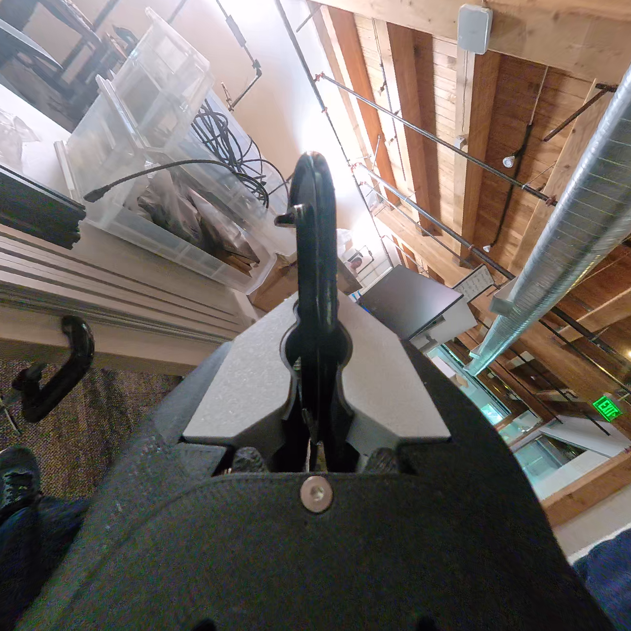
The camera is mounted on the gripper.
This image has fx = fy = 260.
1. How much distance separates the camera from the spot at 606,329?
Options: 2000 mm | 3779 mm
3779 mm
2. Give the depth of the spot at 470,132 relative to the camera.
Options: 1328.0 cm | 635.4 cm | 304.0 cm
304.0 cm
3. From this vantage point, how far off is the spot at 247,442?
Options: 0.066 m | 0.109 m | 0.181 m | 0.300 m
0.066 m
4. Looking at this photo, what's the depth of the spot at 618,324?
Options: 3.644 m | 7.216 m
3.644 m
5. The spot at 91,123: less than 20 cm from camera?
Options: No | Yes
No
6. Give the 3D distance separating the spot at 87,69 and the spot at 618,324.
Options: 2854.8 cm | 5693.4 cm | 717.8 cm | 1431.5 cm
717.8 cm
